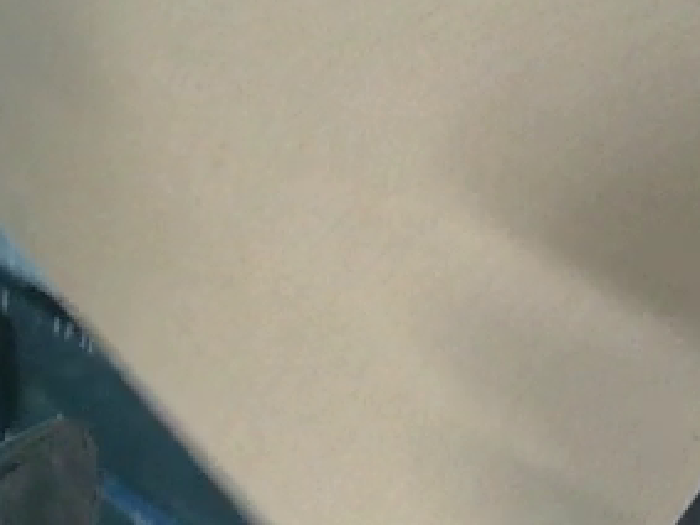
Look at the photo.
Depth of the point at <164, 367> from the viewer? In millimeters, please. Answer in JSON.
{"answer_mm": 297}

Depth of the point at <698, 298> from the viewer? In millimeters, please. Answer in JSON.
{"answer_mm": 177}

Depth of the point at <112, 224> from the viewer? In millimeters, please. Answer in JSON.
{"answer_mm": 283}

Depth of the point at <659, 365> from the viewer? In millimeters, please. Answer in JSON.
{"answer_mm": 186}

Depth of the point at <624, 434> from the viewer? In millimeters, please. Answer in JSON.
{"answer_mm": 194}

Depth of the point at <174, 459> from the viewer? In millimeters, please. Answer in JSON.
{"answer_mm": 360}

